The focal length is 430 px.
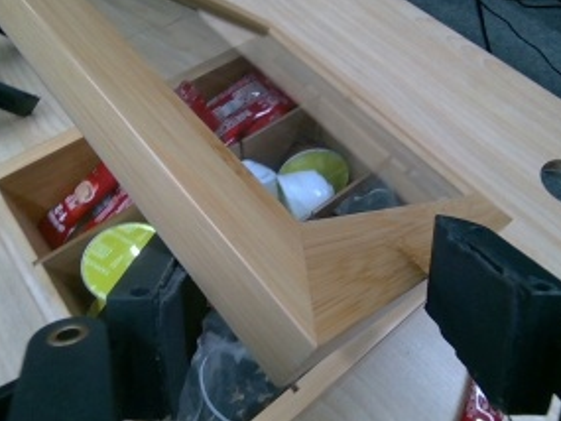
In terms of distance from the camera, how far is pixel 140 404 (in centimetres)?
7.2

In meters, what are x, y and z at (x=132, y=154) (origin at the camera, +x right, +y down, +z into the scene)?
(-0.030, -0.011, 0.088)

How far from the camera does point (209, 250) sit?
0.261 feet

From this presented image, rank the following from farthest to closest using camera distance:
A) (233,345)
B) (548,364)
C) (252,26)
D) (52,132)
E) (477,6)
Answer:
(477,6) → (52,132) → (252,26) → (233,345) → (548,364)

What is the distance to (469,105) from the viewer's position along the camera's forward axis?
16.12 inches

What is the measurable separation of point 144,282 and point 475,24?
5.641 feet

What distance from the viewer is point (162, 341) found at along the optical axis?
71mm

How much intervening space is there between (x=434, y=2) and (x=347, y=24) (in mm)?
1315

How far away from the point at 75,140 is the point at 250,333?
9.73 inches

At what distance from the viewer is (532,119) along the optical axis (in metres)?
0.403

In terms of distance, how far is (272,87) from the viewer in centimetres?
32.6

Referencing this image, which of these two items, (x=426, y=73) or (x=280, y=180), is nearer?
(x=280, y=180)

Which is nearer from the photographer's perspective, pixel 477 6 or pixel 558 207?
pixel 558 207

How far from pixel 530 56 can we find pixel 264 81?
56.66 inches

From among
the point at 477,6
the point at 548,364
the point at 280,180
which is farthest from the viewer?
the point at 477,6

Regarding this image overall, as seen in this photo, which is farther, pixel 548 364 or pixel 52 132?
pixel 52 132

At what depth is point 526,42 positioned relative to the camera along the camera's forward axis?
145.7 centimetres

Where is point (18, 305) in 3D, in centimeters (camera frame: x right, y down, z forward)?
(-18.2, 6.6, 29.5)

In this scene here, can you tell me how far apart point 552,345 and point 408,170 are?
0.691ft

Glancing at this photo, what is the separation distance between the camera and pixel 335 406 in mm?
268

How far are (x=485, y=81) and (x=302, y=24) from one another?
19.8 cm

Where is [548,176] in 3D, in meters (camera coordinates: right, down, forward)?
(0.239, -0.031, 0.380)

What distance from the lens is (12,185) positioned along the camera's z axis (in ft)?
0.885
